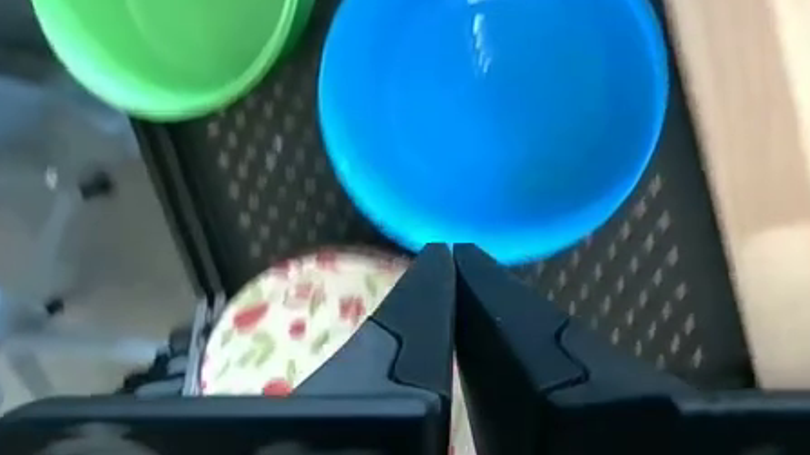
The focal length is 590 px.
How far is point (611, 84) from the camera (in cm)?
21.6
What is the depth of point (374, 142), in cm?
24.4
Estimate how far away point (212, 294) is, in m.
0.309
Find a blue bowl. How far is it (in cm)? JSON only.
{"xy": [491, 98], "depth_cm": 24.9}
